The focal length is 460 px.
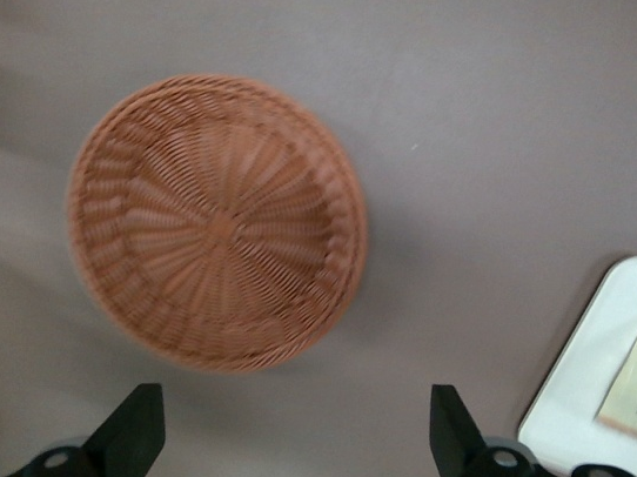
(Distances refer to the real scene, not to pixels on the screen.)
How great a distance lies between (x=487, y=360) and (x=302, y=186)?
287 mm

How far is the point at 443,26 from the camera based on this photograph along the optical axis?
43.5 centimetres

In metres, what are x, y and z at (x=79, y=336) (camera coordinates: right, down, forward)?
(-0.281, 0.116, 0.542)

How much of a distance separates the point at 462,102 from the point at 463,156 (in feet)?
0.17

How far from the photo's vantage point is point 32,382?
562 millimetres

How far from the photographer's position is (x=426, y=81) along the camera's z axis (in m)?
0.45

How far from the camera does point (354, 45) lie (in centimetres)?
44.5

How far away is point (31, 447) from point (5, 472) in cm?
5.6

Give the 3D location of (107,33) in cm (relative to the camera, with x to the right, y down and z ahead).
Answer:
(-20.9, -20.4, 46.1)

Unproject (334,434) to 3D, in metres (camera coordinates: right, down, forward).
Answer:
(0.019, 0.237, 0.547)

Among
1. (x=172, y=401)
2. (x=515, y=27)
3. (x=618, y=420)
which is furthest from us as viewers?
(x=172, y=401)

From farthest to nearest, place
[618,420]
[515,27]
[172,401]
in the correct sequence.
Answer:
[172,401], [618,420], [515,27]

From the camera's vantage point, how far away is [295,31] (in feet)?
1.46

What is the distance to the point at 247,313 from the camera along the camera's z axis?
50.4 centimetres

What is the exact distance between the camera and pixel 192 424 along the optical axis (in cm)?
55.9

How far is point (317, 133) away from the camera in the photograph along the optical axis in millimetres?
413

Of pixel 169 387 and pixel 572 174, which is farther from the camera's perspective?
pixel 169 387

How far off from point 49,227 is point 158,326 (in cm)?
16.7

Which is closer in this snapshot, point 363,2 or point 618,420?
point 363,2

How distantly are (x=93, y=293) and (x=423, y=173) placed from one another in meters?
0.36

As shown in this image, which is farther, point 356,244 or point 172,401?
point 172,401

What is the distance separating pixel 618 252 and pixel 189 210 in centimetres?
45.6

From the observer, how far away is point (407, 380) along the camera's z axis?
20.60 inches
